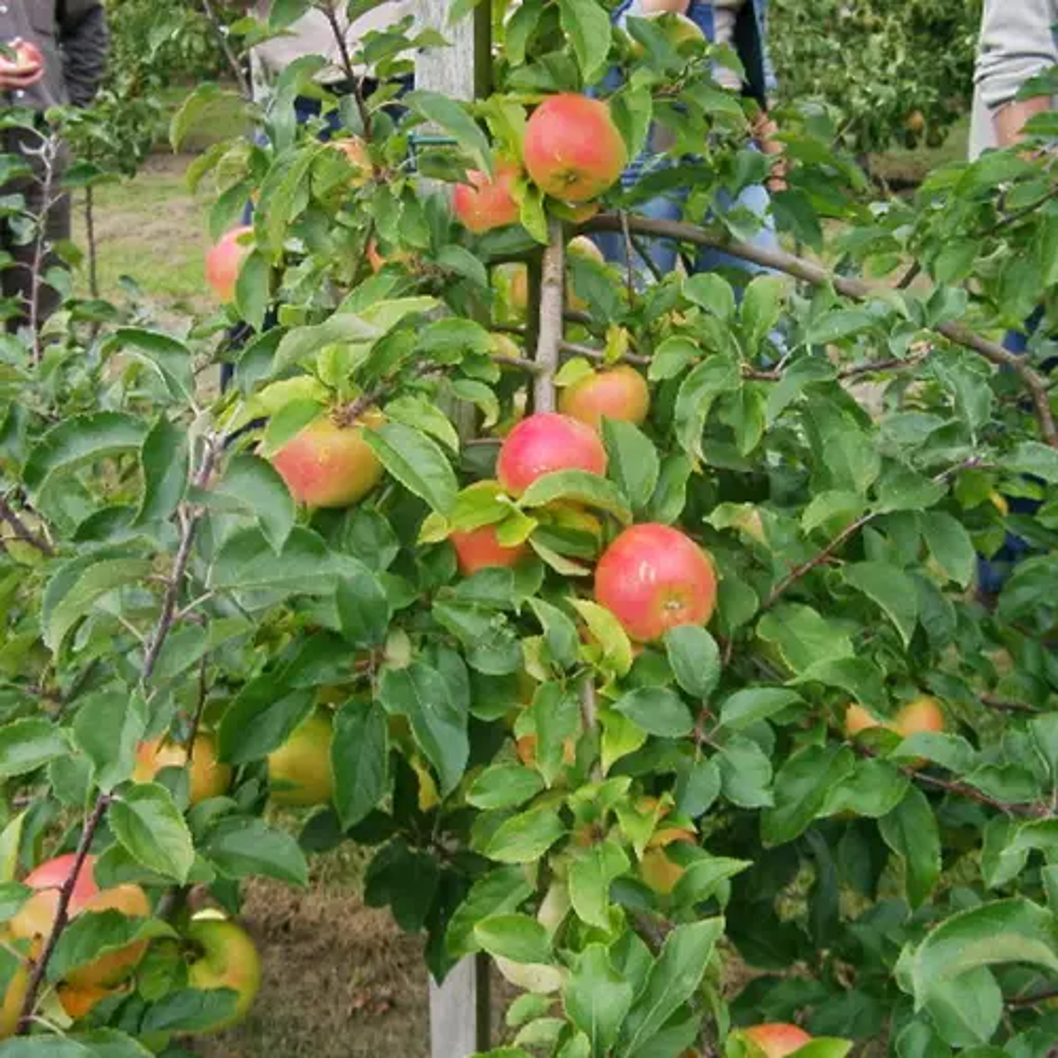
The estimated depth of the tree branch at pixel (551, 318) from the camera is 1.74 meters.
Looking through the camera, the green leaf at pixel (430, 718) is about 1.50 meters away.
